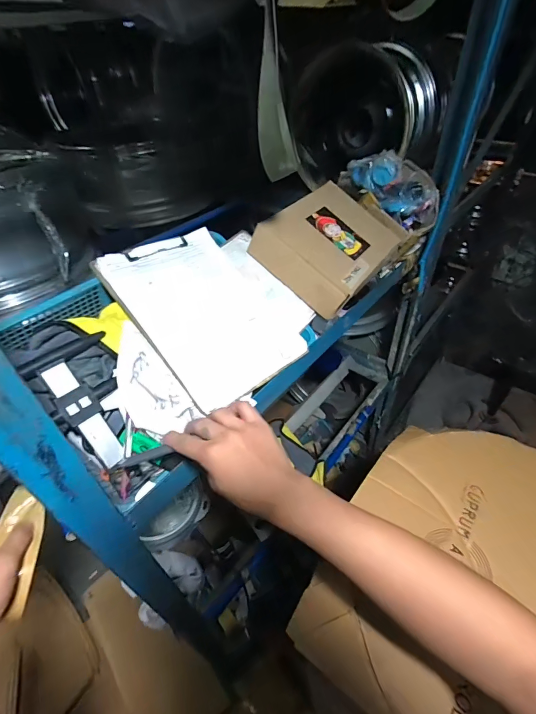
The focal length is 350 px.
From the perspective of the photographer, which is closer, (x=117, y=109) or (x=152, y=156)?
(x=152, y=156)

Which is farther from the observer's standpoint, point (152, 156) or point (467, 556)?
point (152, 156)

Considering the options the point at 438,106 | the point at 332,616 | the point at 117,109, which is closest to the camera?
the point at 332,616

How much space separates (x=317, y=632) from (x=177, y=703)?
1090 mm

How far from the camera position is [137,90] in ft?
6.97

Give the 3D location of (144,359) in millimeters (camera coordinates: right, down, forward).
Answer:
(-170, 3, 482)

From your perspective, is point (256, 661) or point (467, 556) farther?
point (256, 661)

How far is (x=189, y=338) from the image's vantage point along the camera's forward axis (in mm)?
535

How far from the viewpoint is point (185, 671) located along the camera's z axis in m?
1.16

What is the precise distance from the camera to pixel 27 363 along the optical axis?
439 mm

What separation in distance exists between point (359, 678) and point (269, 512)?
244mm

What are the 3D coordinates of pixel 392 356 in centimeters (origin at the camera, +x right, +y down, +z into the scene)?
(47.3, -0.1, 132.7)

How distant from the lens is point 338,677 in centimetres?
41.8

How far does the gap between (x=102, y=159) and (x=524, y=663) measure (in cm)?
136.1

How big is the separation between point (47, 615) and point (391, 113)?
84.12 inches

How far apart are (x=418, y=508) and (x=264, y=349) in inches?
13.78

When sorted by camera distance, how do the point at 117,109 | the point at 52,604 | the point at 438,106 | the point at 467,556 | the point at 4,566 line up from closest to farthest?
the point at 4,566 < the point at 467,556 < the point at 438,106 < the point at 52,604 < the point at 117,109

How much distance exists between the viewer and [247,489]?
0.36 meters

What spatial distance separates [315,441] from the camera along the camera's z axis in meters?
1.70

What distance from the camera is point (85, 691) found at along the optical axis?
45.63 inches

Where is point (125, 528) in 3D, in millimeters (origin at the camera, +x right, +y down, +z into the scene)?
(-166, 201, 409)

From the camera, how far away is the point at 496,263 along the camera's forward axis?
6.484 feet

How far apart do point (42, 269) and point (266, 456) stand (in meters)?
0.68
